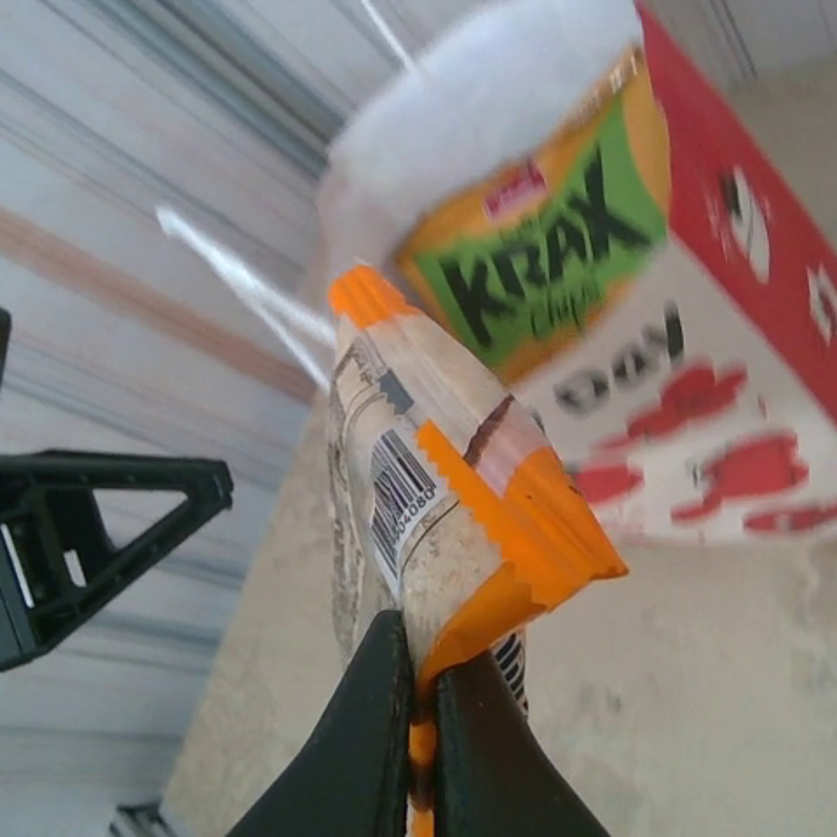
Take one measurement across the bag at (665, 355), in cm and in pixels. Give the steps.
Physical size ≈ 29.7 cm
Endpoints: (420, 57), (815, 536)
Size in pixels = √((815 - 420)² + (536 - 57)²) = 621 px
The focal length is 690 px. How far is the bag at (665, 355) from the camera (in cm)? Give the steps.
Distance from the camera = focal length · physical size / size in pixels = 690 · 29.7 / 621 = 33.0 cm
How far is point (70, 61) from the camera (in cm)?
59.7
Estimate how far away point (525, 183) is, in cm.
32.7
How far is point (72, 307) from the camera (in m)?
0.62
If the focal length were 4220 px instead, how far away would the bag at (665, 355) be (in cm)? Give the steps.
Distance from the camera = focal length · physical size / size in pixels = 4220 · 29.7 / 621 = 201.8 cm
